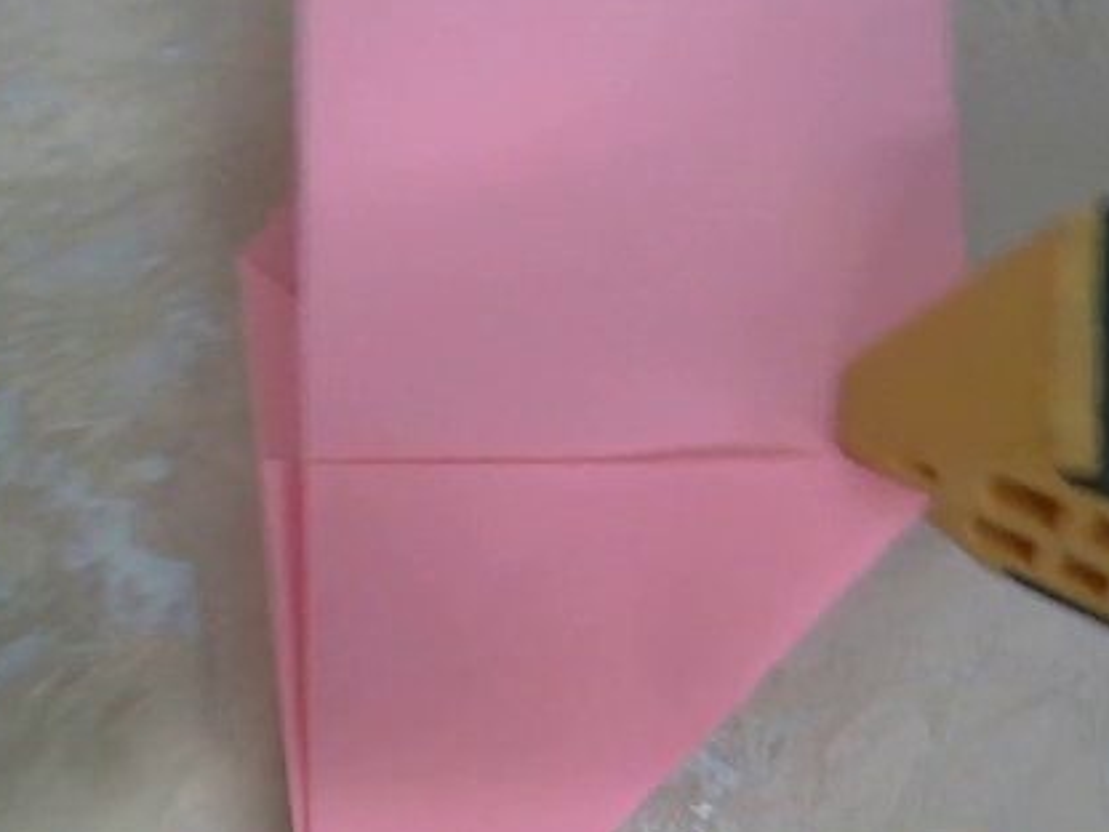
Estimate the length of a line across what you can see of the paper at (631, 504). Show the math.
Physical size ≈ 9.7 cm
Endpoints: (265, 504), (910, 504)
Size in the image = 910 - 265 = 645 px
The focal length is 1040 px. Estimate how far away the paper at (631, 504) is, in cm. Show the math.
Depth = focal length · physical size / size in the image = 1040 · 9.7 / 645 = 15.6 cm
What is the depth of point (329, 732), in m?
0.143
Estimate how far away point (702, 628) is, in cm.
14.9
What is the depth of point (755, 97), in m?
0.155
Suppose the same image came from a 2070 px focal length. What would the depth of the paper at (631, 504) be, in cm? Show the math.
Depth = focal length · physical size / size in the image = 2070 · 9.7 / 645 = 31.1 cm
